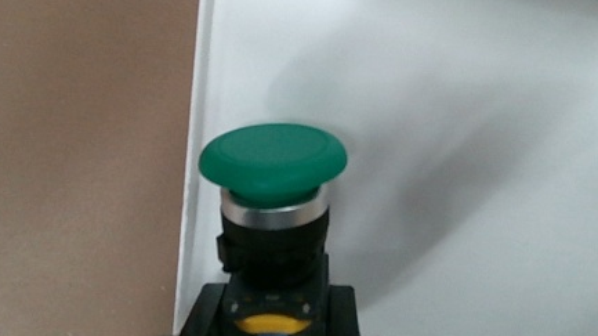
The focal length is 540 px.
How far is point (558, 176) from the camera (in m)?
0.198
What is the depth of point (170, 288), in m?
0.273
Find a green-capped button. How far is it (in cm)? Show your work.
Location: (274, 166)
Edge pixels: (204, 175), (345, 155)
Span in pixels = sqrt((345 - 204)^2 + (175 - 155)^2) = 142 px
Actual span ≈ 4.0 cm
Depth = focal length * actual span / span in pixels = 540 * 4.0 / 142 = 15.2 cm
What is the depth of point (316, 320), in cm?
13.8
